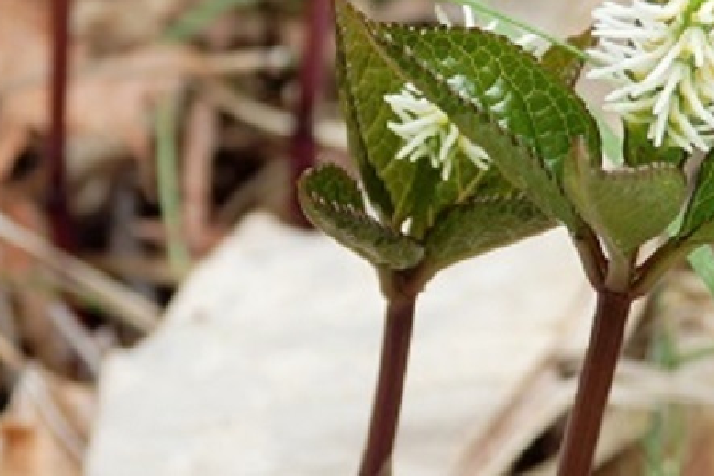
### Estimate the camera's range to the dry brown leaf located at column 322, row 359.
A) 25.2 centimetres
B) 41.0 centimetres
B) 41.0 centimetres

